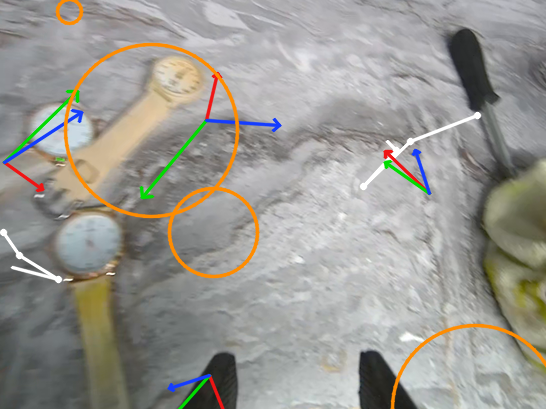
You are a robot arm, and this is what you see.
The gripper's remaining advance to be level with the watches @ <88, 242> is 3.0 in.
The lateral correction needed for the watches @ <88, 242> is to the left.
